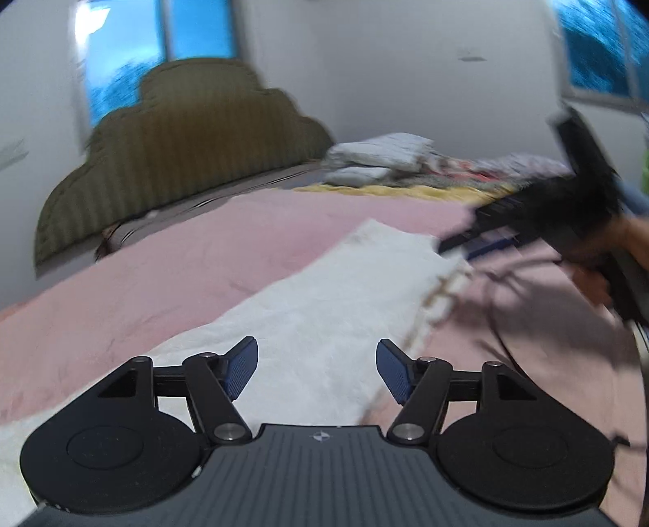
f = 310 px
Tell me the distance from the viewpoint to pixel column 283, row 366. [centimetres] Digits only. 21.5
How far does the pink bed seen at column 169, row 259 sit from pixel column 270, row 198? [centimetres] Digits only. 38.6
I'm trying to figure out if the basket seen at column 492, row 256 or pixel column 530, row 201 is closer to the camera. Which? not found
